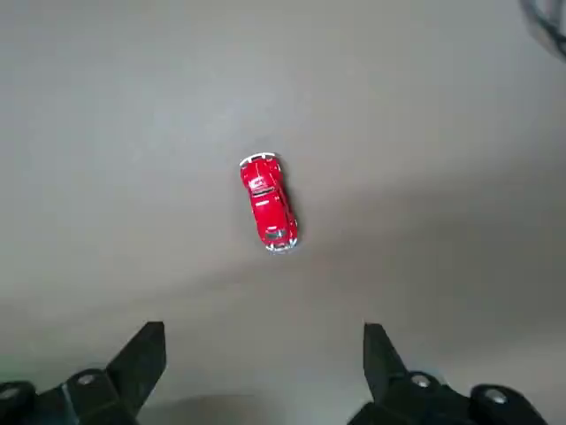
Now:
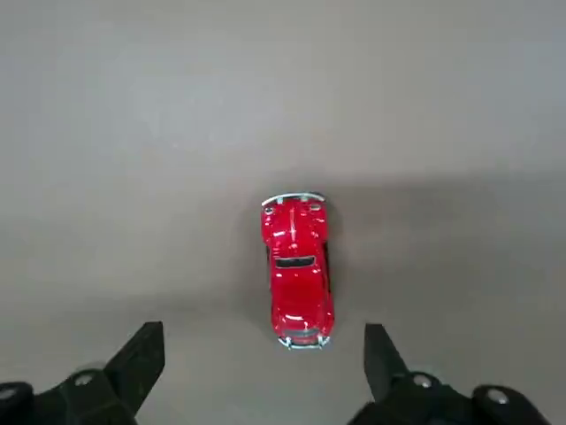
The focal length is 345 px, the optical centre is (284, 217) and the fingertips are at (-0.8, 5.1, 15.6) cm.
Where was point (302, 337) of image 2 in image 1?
[279, 239]
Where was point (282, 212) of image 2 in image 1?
[252, 166]
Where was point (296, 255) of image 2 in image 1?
[263, 188]
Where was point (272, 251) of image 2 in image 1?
[251, 192]
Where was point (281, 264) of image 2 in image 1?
[256, 196]
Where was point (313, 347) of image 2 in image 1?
[287, 248]
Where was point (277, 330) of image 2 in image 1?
[264, 241]
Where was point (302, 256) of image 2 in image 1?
[267, 188]
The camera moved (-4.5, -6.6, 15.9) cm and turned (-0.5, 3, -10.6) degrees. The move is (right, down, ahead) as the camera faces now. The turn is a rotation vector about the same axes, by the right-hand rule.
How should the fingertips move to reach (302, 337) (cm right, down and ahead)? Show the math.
In image 1: (279, 239)
Lens distortion: small
Without the rotation = (279, 239) rotated by (0.5, -3, 10.6) degrees = (257, 233)
Disparity in y = 233 - 337 = -104 px
Pixels from centre = 233 - 217 = 16 px
Depth = (focal length * move down - pixels from centre * move ahead) / disparity = (345 * (-6.6) - 16 * 15.9) / (-104) = (-2277 - 254.4) / (-104) = -2531.4 / (-104) = 24.3 cm
Right of the camera = (x - centre x) * depth / focal length = (302 - 284) * 24.3 / 345 = 1.3 cm
Down from the camera = (y - centre y) * depth / focal length = (337 - 217) * 24.3 / 345 = 8.5 cm
Offset = (right, down, depth) - fingertips = (1.3, 8.5, 24.3) - (-0.8, 5.1, 15.6) = (2.1, 3.4, 8.7) cm
Is that point where the fingertips would close? no
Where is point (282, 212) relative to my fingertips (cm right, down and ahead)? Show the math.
In image 1: (252, 166)
Lens distortion: small
Without the rotation = (252, 166) rotated by (0.5, -3, 10.6) degrees = (244, 156)
Disparity in y = 156 - 212 = -56 px
Pixels from centre = 156 - 217 = -61 px
Depth = (focal length * move down - pixels from centre * move ahead) / disparity = (345 * (-6.6) - (-61) * 15.9) / (-56) = (-2277 - (-969.9)) / (-56) = -1307.1 / (-56) = 23.3 cm
Right of the camera = (x - centre x) * depth / focal length = (282 - 284) * 23.3 / 345 = -0.1 cm
Down from the camera = (y - centre y) * depth / focal length = (212 - 217) * 23.3 / 345 = -0.3 cm
Offset = (right, down, depth) - fingertips = (-0.1, -0.3, 23.3) - (-0.8, 5.1, 15.6) = (0.7, -5.4, 7.7) cm
Is that point where the fingertips would close? no
